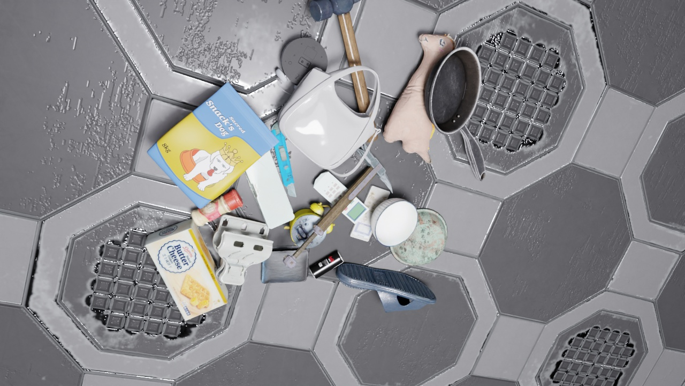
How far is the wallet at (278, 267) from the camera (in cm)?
116.1
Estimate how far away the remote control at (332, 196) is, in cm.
113.6
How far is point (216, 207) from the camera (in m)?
1.045
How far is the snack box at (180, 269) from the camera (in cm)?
109.0
